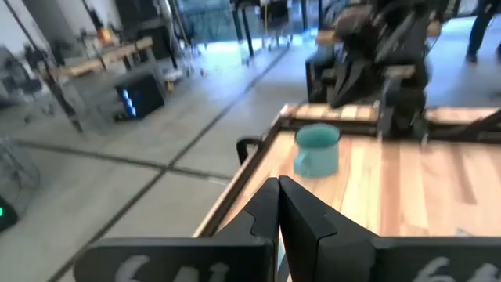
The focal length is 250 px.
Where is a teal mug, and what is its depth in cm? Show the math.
Position in the image: (317, 149)
Opposite edges: (315, 178), (317, 124)
Size in pixels = √((317 - 315)² + (178 - 124)²) = 54 px
Physical size ≈ 13.8 cm
Depth = focal length × physical size / size in pixels = 250 × 13.8 / 54 = 63.9 cm
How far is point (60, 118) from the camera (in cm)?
392.5
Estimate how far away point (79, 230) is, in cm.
185.8
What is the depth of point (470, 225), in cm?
45.9
